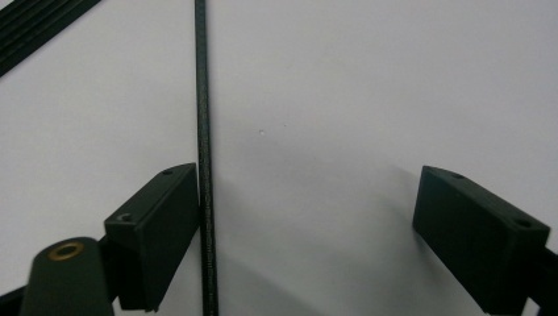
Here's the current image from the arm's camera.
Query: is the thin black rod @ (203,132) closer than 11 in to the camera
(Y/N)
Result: Y.
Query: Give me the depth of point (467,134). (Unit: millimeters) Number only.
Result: 123
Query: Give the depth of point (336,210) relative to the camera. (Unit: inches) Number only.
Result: 4.3
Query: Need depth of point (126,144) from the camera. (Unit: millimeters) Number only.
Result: 116
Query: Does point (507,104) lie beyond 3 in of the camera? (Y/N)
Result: Y.
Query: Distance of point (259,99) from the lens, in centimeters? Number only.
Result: 12.7
